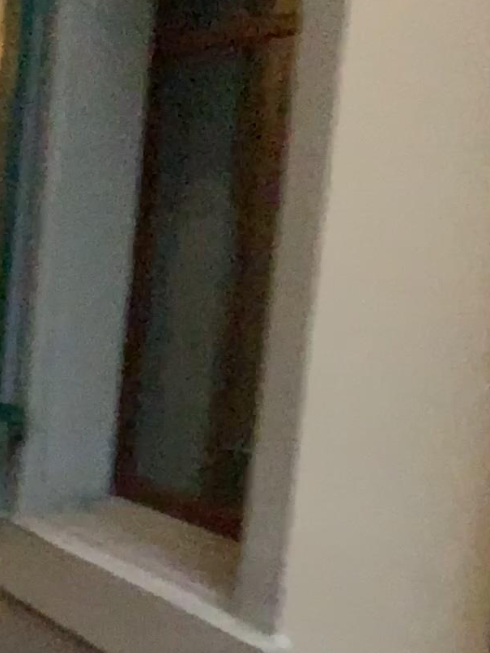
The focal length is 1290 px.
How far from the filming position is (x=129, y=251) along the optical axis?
2.96 metres

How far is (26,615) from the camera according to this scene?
112 inches

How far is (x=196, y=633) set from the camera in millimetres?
2131

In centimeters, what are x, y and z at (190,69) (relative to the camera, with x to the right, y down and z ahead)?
(-12, -57, 300)

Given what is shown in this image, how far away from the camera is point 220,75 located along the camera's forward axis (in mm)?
3037

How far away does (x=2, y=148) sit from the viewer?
3093 mm

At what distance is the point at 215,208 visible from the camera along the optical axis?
3.05m

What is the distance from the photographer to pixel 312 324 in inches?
78.1

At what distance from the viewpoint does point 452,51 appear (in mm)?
1761

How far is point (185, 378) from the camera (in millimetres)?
3013

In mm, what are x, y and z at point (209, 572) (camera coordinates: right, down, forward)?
(-70, 462, 2409)
